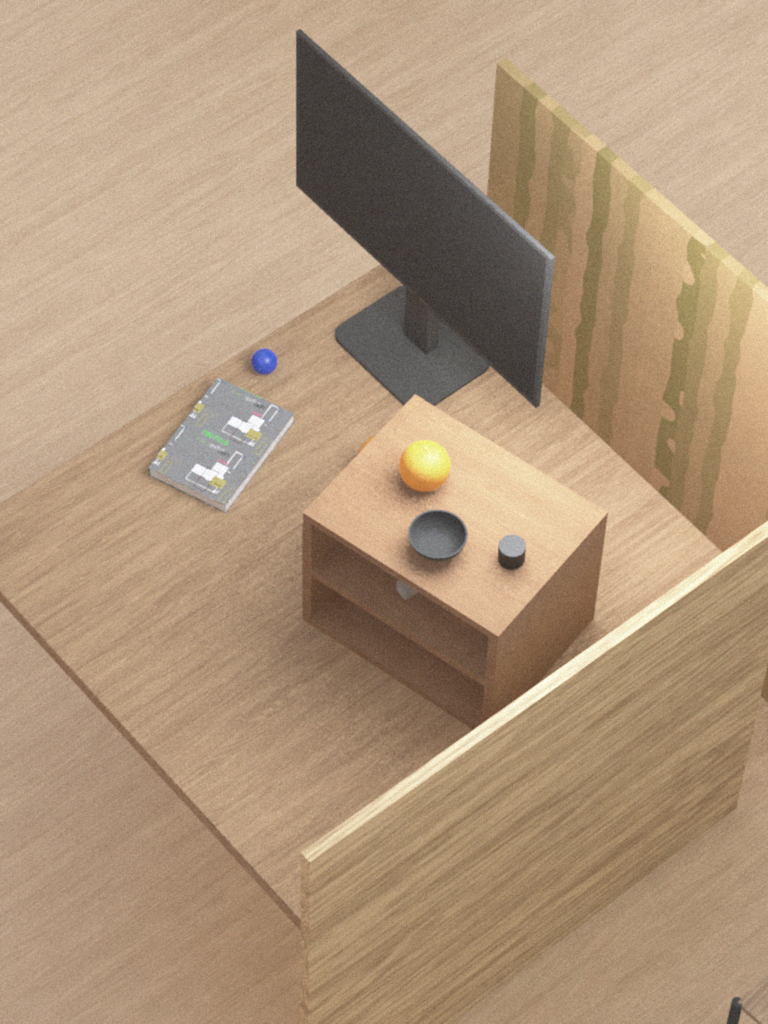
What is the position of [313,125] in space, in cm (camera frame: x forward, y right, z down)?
(520.3, -11.0, -60.6)

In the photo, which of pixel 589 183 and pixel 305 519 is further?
pixel 589 183

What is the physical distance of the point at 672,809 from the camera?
541.3 cm

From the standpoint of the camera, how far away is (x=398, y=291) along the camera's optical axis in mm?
5425

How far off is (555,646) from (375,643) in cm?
27.3

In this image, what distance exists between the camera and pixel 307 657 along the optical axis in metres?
5.023

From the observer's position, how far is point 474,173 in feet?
21.104

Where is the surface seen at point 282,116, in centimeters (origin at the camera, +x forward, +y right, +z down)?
(650.6, -19.9, -77.5)

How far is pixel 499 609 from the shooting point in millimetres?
4743

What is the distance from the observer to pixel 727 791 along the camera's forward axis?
5.537m

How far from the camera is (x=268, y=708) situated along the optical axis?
4.970 metres

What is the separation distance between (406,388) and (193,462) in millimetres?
371

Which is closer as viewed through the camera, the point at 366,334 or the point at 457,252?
the point at 457,252

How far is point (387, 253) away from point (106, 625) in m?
0.746

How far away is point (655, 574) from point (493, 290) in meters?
0.511

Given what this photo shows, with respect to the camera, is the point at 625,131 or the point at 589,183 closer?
the point at 589,183

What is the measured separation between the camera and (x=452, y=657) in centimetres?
485.2
